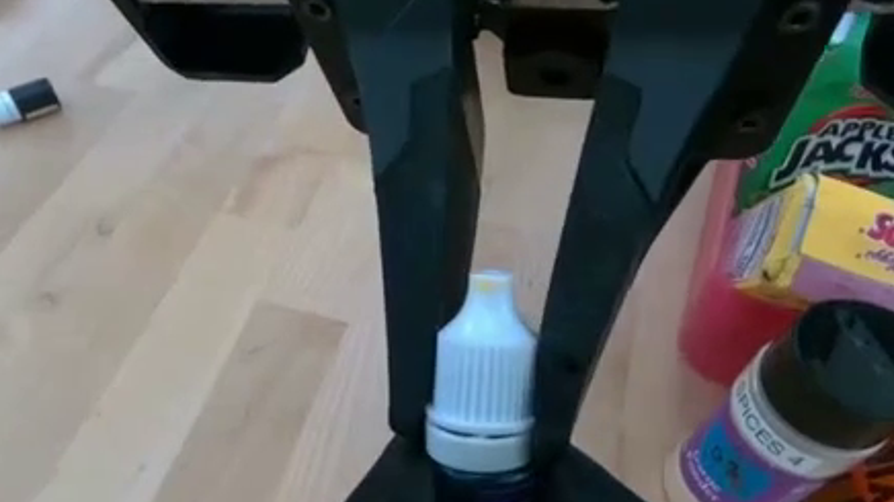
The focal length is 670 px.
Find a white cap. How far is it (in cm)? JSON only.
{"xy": [480, 412], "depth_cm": 8.6}
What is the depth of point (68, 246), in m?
0.348
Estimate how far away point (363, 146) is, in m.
0.403
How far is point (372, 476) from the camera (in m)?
0.086
